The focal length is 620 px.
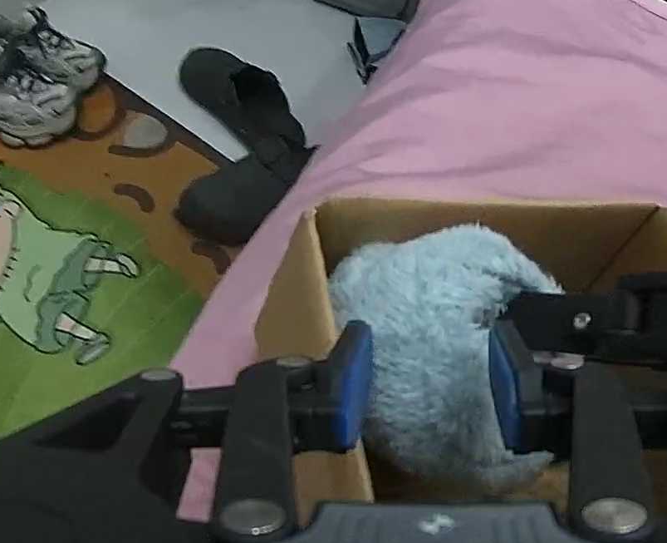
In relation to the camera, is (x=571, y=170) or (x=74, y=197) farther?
(x=74, y=197)

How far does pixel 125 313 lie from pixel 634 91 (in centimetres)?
65.9

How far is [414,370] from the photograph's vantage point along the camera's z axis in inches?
6.13

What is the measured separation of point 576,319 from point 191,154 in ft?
2.983

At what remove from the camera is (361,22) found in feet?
4.037

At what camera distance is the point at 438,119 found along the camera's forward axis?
38.5cm

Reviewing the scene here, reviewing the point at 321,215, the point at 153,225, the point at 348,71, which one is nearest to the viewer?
the point at 321,215

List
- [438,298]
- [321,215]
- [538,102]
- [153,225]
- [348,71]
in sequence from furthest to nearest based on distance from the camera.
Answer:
1. [348,71]
2. [153,225]
3. [538,102]
4. [321,215]
5. [438,298]

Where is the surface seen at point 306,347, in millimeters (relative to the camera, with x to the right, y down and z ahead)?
(-8, 22, 181)

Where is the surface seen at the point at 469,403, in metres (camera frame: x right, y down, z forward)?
(0.033, 0.034, 0.151)

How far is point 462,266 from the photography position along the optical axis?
16.5cm

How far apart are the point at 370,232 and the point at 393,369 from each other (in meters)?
0.071

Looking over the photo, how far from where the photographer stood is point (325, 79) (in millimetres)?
1154

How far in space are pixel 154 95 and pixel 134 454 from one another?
1069 mm

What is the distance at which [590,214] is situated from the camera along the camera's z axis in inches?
9.30

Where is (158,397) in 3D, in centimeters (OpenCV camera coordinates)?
(-2.9, 2.1, 9.7)

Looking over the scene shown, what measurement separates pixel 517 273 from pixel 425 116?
0.799ft

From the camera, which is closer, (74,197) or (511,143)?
(511,143)

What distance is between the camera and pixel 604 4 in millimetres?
512

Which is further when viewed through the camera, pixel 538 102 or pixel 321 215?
pixel 538 102

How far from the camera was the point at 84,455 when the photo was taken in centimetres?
7.3

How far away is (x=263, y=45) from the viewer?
1185 millimetres

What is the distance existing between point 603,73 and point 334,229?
34.3 cm
